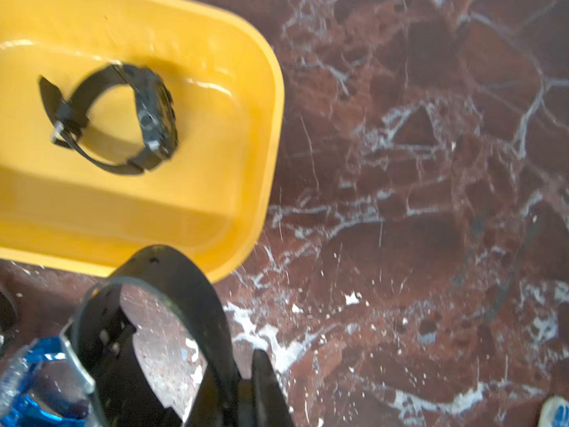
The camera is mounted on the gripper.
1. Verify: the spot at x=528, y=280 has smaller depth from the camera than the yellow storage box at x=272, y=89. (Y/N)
N.
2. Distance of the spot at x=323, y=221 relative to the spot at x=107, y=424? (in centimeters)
Around 20.4 centimeters.
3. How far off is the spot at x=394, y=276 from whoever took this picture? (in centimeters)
26.4 centimeters.
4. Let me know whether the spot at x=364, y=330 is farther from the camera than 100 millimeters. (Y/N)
Y.
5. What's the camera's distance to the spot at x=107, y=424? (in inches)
It's about 2.6 inches away.
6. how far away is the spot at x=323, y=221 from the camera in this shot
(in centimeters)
I'd say 24.8 centimeters.
